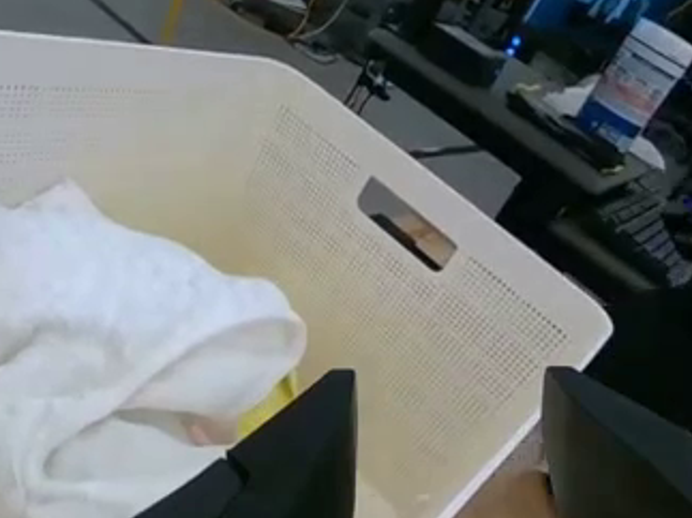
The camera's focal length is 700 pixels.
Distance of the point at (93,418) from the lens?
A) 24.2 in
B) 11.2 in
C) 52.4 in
B
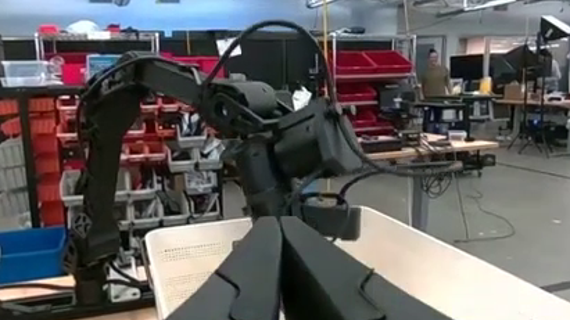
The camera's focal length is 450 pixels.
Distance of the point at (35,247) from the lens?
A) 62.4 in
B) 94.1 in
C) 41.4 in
B
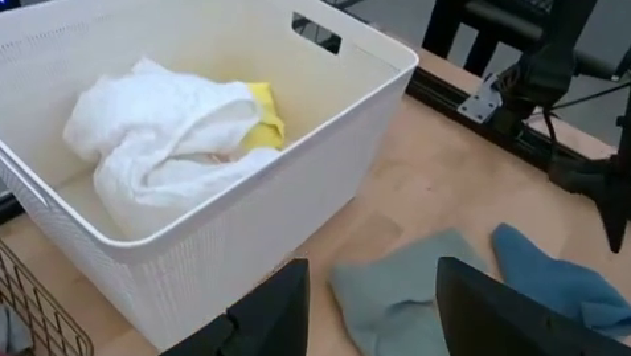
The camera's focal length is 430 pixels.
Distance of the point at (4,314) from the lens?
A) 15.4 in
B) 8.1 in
A
